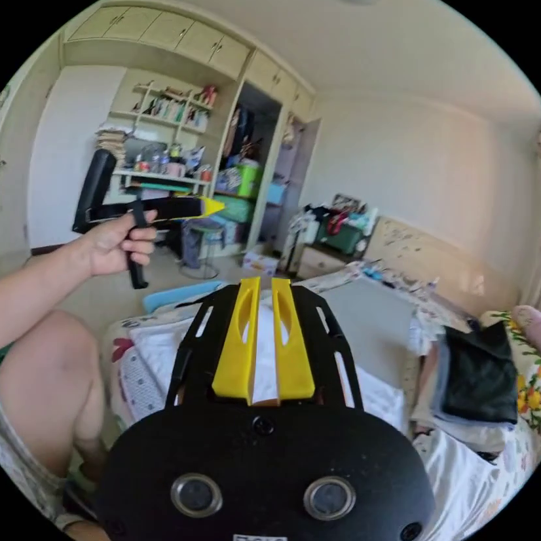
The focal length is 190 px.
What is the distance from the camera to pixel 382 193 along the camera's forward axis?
2695 mm

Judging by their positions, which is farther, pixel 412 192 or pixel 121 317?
pixel 412 192

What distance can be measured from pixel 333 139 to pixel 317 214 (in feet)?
5.720

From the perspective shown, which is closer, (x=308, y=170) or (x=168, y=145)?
(x=168, y=145)

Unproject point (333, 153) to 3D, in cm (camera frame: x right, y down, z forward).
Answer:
(120.3, -227.1, 311.6)

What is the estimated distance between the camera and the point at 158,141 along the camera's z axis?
7.633 ft

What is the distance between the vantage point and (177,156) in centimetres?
249.7

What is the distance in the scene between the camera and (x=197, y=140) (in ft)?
9.219

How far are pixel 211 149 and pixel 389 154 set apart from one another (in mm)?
2986

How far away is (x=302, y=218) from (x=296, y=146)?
199.2 cm

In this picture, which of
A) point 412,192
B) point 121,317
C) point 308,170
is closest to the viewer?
point 121,317

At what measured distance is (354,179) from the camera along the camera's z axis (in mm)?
2963

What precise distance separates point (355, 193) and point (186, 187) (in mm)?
2805

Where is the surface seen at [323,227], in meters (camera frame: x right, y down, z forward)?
(0.862, -0.714, 2.966)

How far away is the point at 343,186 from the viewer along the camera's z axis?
121.87 inches

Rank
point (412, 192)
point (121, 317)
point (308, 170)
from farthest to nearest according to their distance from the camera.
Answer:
point (308, 170) > point (412, 192) > point (121, 317)

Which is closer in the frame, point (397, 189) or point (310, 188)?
point (397, 189)

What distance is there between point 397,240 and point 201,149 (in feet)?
11.631

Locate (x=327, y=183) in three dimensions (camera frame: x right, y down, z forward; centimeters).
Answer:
(106.9, -168.0, 327.6)

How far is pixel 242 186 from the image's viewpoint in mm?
3116

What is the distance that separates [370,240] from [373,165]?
1.364m

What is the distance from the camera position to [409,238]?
2.439 meters

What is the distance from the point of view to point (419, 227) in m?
2.374
